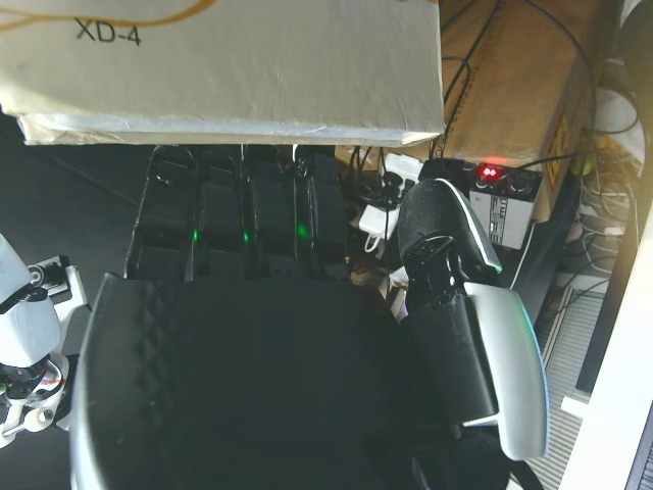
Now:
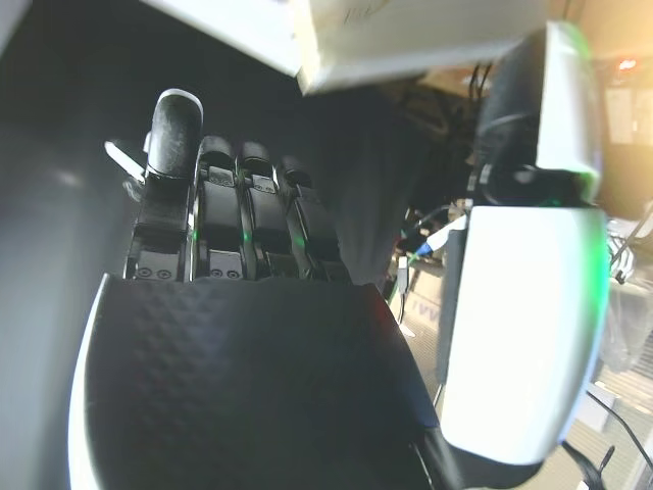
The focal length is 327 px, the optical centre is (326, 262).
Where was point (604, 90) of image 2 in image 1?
[469, 191]
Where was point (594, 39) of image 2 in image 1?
[462, 143]
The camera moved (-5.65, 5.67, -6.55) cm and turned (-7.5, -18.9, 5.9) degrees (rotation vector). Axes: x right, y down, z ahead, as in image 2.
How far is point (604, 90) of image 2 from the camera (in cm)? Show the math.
In image 1: (469, 191)
Lens distortion: too large to triangulate
Depth ≈ 47.7 cm
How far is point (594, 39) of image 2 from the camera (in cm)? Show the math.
In image 1: (462, 143)
Lens distortion: too large to triangulate
Depth ≈ 46.3 cm
